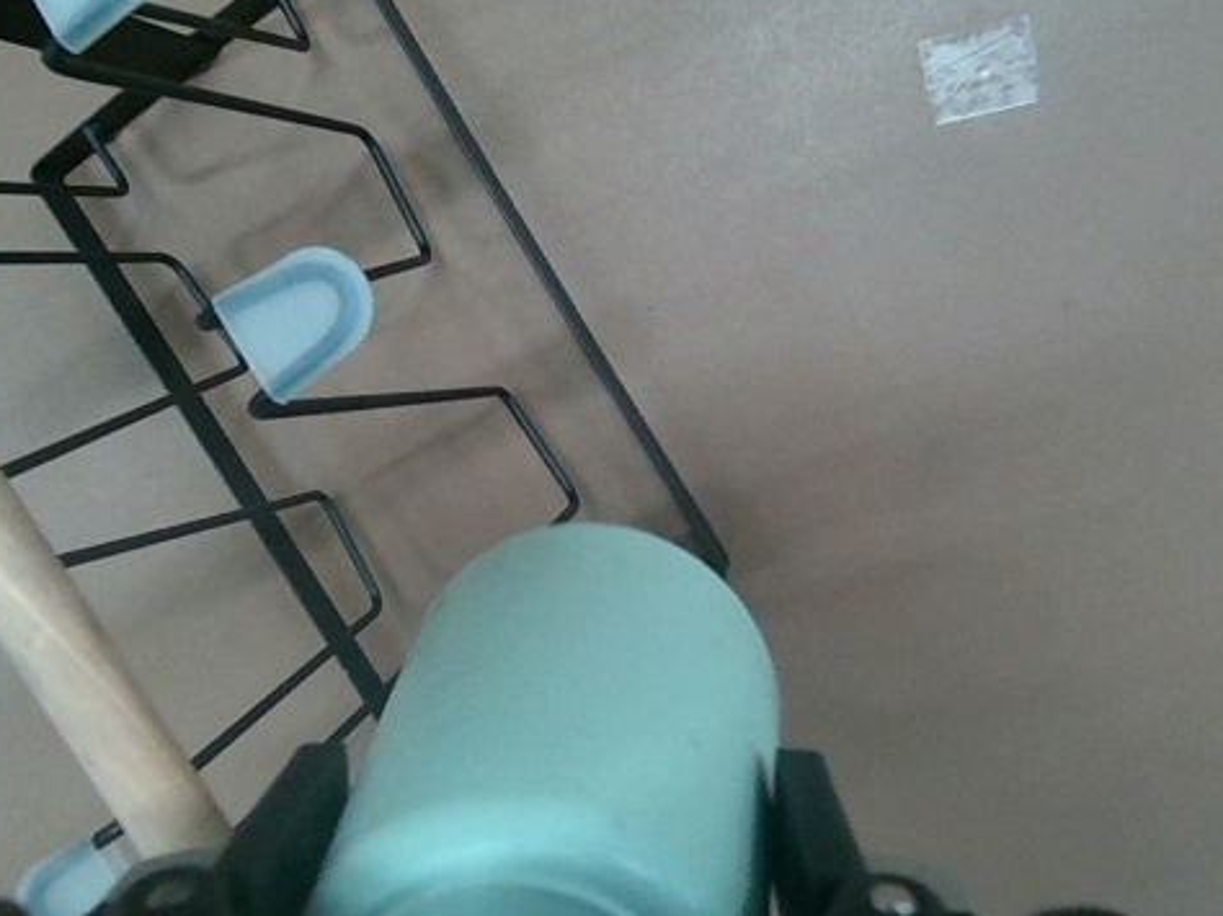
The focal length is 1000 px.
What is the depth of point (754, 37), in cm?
28.8
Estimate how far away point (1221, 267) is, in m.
0.28
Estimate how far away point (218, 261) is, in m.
0.33
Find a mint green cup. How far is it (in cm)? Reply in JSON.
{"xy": [543, 870], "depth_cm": 11.2}
